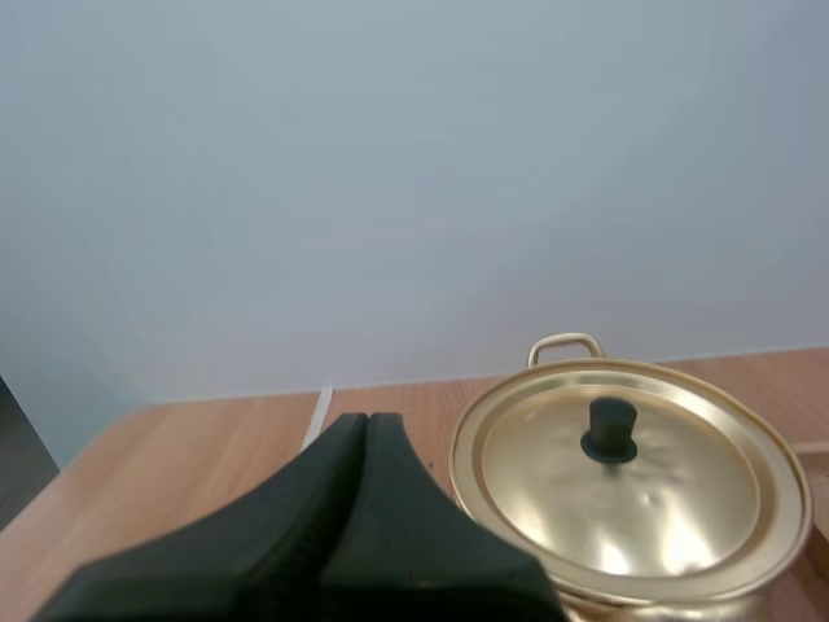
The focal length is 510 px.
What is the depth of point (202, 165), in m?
0.409
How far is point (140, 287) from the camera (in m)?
0.461
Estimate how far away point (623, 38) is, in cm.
36.0
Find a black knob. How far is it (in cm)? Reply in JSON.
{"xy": [609, 430], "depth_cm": 24.7}
